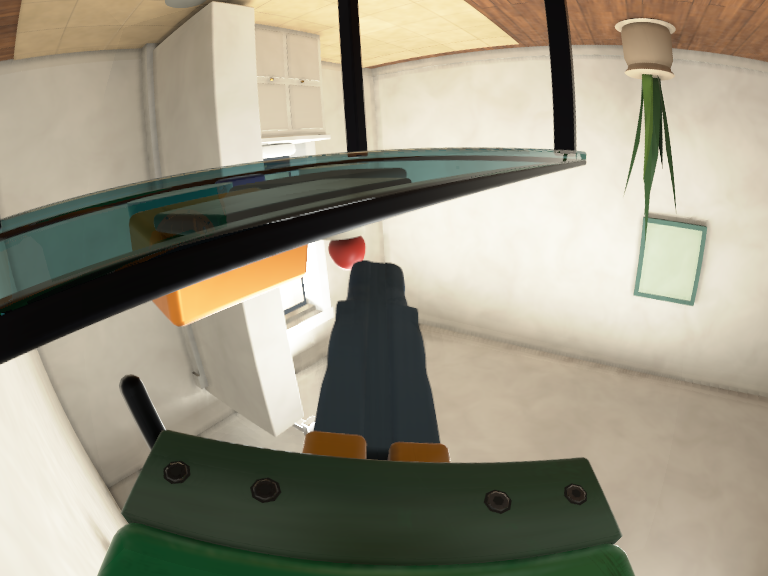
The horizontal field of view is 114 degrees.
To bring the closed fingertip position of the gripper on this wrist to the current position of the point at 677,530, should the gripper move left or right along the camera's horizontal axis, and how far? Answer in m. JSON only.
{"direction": "right", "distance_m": 1.561}

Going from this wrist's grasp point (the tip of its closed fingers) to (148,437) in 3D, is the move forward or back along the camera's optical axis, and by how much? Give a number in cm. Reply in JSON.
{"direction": "back", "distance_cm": 9.5}

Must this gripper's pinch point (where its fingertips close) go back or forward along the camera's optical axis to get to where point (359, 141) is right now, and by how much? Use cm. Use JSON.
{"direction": "forward", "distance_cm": 54.1}

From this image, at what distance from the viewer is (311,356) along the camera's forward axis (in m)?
3.328

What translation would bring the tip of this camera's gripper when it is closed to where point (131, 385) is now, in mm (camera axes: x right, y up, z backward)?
(-54, -26, 96)

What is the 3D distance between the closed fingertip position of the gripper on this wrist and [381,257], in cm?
380.3

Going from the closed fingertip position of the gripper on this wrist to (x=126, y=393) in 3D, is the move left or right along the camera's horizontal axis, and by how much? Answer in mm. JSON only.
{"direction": "left", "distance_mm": 55}

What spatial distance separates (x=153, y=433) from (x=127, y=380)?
14mm

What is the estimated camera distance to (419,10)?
1.770 m

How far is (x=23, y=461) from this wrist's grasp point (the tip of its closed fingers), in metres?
0.443

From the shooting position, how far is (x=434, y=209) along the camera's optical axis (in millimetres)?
3475

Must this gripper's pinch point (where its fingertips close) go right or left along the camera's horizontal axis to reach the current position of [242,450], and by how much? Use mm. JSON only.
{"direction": "left", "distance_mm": 20}

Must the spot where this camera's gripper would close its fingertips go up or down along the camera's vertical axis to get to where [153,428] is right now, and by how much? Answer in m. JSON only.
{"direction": "down", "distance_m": 0.036}

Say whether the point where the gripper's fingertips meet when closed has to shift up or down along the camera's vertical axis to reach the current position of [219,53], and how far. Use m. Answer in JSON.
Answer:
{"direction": "up", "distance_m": 1.013}

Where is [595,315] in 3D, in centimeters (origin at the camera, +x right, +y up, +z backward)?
(176.0, -22.9, -287.1)

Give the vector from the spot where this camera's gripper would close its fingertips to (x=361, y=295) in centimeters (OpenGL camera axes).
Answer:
(-0.4, -0.6, 3.4)

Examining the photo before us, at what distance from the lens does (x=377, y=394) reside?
91mm

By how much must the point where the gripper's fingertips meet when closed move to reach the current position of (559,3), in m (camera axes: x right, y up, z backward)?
(0.259, 0.410, -0.244)
